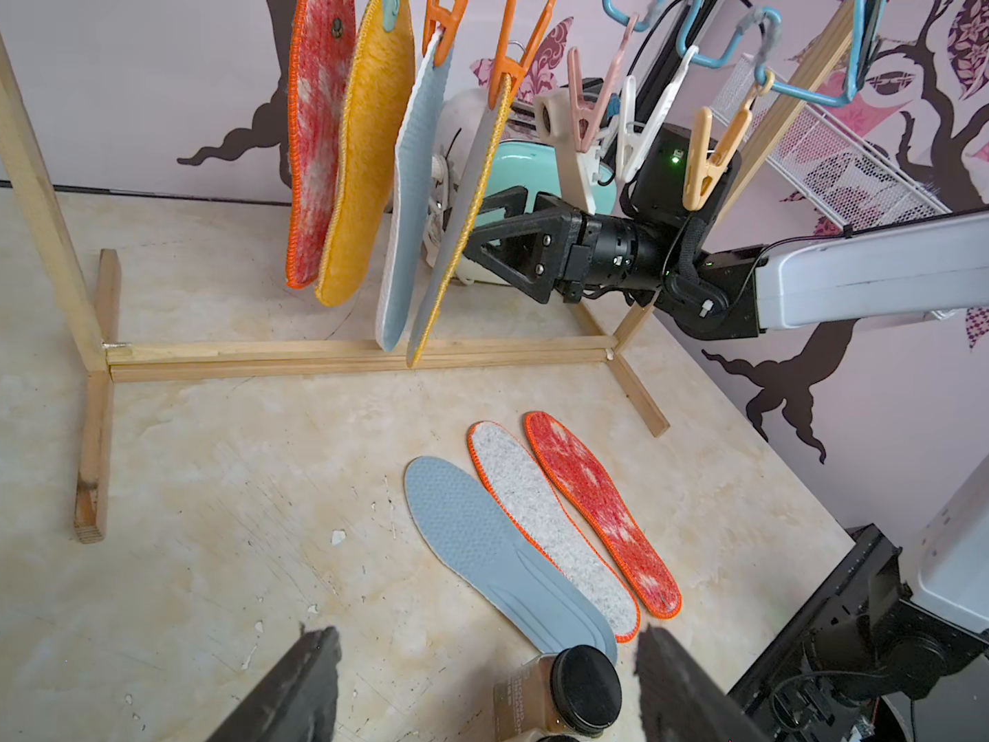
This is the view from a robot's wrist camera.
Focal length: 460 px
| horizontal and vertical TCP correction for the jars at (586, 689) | 6.3 cm to the right, 18.1 cm down |
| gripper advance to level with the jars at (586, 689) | 10.8 cm |
